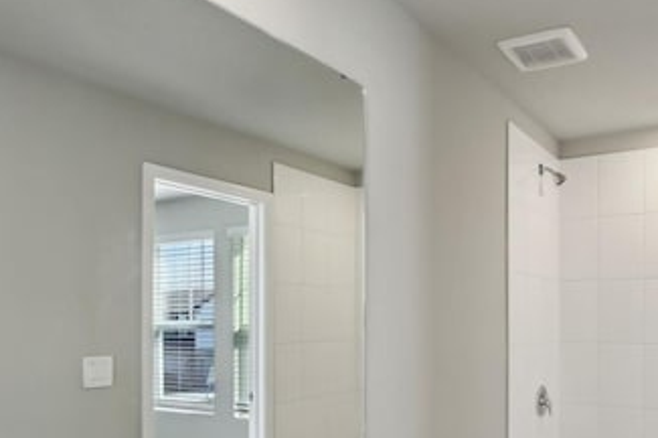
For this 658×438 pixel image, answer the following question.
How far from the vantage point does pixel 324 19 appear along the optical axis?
191cm

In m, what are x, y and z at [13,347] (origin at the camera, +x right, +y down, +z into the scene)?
(-0.52, 0.22, 1.17)

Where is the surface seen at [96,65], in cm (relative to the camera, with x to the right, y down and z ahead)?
(-43, -28, 137)

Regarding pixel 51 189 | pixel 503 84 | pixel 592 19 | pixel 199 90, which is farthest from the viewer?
pixel 503 84

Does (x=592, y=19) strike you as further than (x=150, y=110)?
Yes

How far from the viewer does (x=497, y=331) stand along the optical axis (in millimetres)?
2799

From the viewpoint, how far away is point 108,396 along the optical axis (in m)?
1.30

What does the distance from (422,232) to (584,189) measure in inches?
71.5

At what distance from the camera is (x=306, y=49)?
1830 mm

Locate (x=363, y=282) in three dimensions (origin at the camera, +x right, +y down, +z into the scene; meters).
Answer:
(0.11, 0.19, 1.92)

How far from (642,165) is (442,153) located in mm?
1675

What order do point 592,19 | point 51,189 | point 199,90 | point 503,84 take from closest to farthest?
point 51,189 < point 199,90 < point 592,19 < point 503,84

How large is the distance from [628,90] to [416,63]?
1194 mm

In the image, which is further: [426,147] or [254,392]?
[426,147]

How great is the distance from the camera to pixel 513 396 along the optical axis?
2877mm

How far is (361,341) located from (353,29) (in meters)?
0.92

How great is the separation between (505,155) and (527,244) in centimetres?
52

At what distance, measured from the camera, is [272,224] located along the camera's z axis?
172 cm

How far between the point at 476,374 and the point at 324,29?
1.46 meters

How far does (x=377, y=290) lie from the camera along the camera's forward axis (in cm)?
201

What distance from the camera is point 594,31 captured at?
2322mm

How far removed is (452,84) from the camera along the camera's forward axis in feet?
8.38
